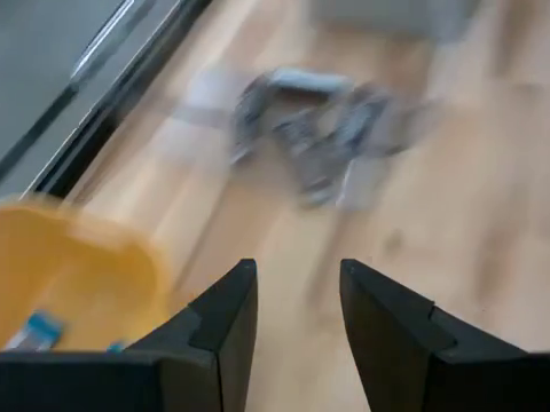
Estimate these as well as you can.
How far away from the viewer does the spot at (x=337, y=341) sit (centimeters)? 25.2 centimeters
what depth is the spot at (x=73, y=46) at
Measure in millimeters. 1732 millimeters
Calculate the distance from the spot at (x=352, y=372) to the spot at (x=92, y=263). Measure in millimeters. 204 millimeters
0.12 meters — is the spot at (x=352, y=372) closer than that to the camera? No
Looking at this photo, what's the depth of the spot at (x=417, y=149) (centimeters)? 32.2 centimeters
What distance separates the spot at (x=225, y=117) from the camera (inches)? 13.9 inches
